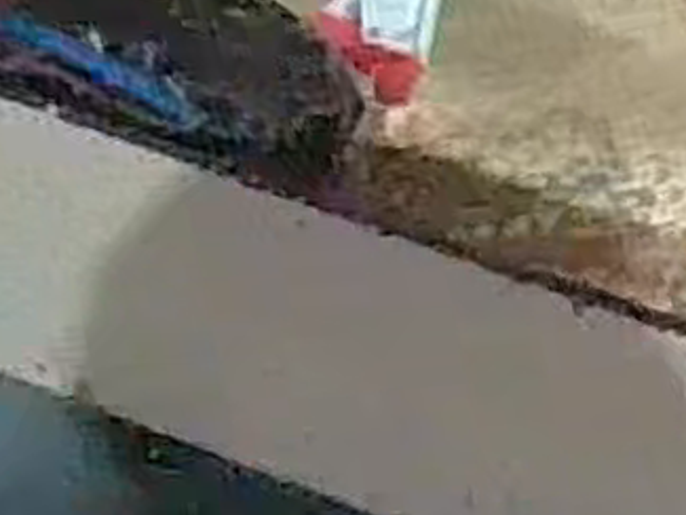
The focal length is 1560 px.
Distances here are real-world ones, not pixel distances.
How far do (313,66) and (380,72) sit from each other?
0.026 meters

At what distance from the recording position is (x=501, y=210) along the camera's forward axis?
1.638 ft

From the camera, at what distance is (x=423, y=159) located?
1.699 ft

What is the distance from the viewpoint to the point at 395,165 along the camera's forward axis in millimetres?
512

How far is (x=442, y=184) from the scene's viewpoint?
50.8 cm

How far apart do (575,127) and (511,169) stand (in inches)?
1.40

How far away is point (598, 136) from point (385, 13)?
0.085 meters

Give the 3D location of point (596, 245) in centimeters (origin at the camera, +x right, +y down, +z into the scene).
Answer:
(8.0, -0.4, 48.8)

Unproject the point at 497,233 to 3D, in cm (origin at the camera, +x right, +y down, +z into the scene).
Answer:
(4.9, -0.8, 49.0)

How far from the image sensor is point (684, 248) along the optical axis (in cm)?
48.9

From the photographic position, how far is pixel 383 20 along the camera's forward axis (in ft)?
1.765

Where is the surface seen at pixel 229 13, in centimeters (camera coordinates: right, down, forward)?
(-3.7, -8.1, 52.7)

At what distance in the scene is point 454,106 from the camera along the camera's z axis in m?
0.543

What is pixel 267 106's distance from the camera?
530mm

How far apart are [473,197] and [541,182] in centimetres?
2.6

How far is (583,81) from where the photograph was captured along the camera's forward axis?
559mm
